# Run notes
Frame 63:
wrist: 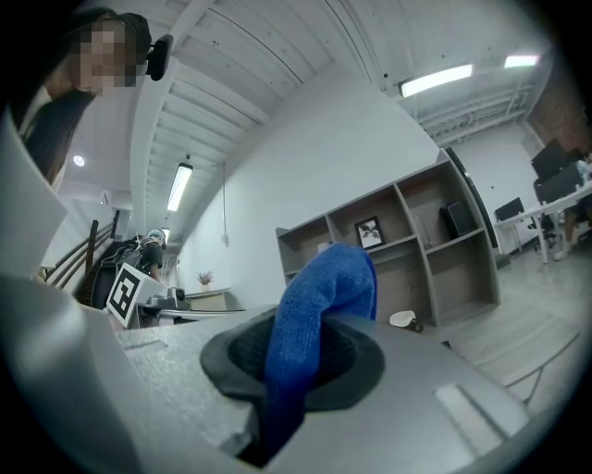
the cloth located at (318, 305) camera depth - 79 mm
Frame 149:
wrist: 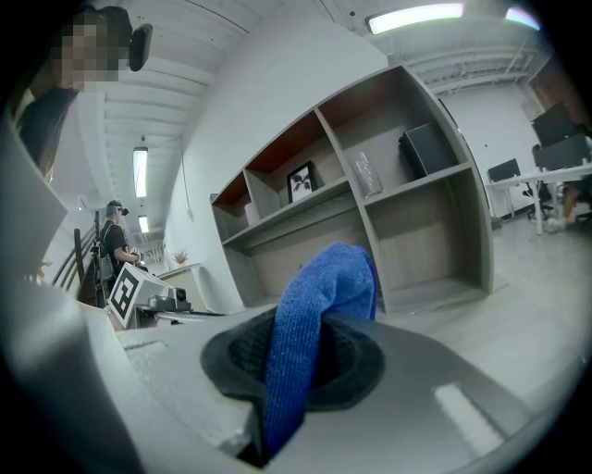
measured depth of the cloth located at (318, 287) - 82 mm
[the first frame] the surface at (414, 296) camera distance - 468 mm
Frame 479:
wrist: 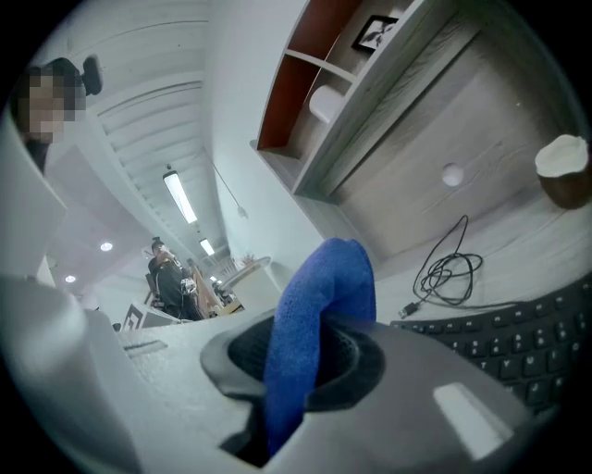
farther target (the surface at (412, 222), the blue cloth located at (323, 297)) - the surface at (412, 222)
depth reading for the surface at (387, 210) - 346 mm
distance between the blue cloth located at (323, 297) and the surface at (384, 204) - 371 mm
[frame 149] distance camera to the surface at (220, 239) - 634 mm
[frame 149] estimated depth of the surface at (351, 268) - 98 mm
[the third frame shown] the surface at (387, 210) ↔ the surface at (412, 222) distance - 75 mm
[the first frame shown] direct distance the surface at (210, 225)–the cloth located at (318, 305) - 2353 mm
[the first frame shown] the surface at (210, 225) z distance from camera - 1980 mm
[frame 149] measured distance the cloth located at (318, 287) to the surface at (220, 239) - 674 mm
